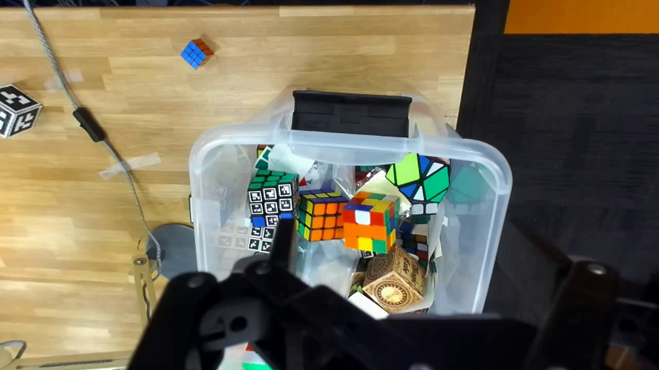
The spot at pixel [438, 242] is 17.1 cm above the table.
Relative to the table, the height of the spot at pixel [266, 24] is 0.0 cm.
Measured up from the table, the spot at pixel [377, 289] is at 21.1 cm.
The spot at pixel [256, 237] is 16.2 cm above the table.
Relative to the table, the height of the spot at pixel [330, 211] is 16.7 cm.
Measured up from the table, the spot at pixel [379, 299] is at 21.2 cm.
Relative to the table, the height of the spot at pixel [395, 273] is 21.3 cm.
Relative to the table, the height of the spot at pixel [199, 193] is 28.5 cm.
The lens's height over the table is 58.8 cm.
